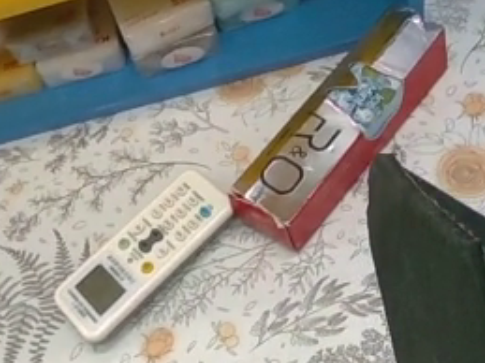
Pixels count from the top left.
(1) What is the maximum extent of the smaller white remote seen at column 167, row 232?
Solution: Maybe 12.8 cm.
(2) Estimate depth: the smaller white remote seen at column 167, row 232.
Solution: 49.1 cm.
